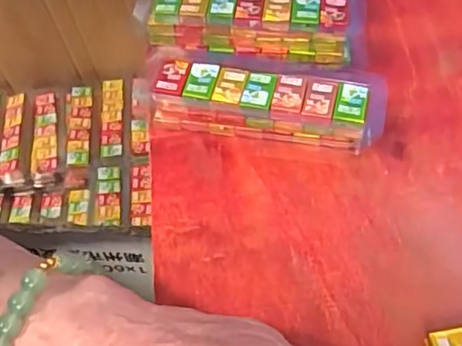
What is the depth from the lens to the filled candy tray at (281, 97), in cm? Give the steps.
Opposite edges: (148, 89), (384, 115)
True span parallel to the image plane ≈ 13.8 cm
Span in the image = √((384 − 148)² + (115 − 89)²) = 237 px
Focal length ≈ 540 px
Depth = focal length × true span / span in the image = 540 × 13.8 / 237 = 31.4 cm
